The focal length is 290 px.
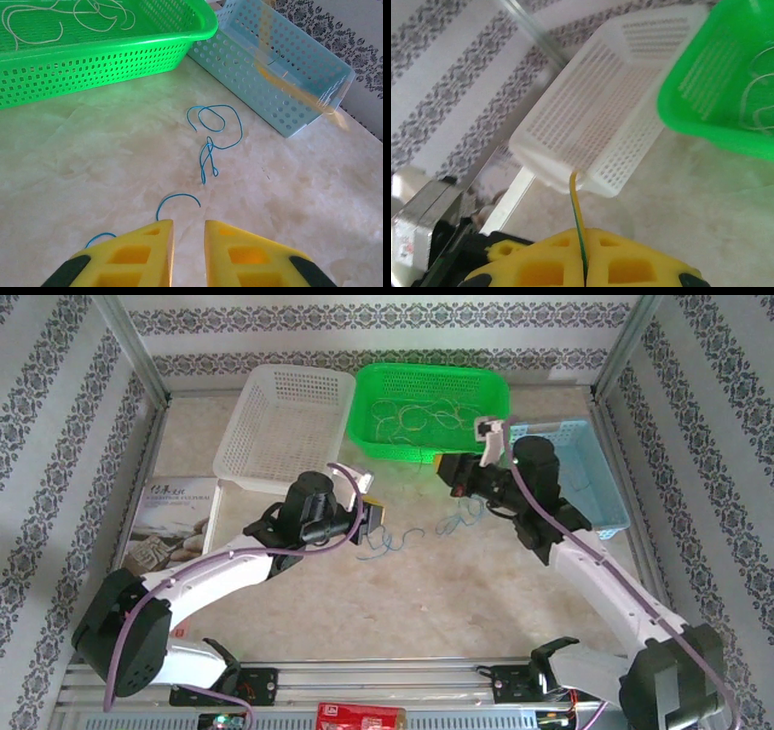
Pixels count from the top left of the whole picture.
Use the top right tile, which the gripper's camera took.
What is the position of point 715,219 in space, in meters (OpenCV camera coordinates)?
(0.157, 0.090, 0.345)

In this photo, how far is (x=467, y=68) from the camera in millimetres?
747

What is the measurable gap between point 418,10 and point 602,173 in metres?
0.599

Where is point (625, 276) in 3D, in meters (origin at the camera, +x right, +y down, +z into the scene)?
(0.011, 0.033, 0.073)

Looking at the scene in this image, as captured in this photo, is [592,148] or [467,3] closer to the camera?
[592,148]

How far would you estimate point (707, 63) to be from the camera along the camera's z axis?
1.330ft

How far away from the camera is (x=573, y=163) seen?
0.564 meters

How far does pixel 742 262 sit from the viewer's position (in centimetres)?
30.3

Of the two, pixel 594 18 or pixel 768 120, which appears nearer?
pixel 768 120

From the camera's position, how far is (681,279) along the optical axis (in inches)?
2.46

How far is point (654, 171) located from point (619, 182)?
5.6cm

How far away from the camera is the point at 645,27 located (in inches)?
21.33

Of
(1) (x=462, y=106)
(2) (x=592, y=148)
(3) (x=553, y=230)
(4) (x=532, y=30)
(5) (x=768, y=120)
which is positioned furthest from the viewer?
(4) (x=532, y=30)

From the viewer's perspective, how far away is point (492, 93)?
79.7 centimetres

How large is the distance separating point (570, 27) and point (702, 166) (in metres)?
0.548

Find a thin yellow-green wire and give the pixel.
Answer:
[576,204]

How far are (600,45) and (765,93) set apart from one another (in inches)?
13.24

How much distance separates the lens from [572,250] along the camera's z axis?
2.98 inches
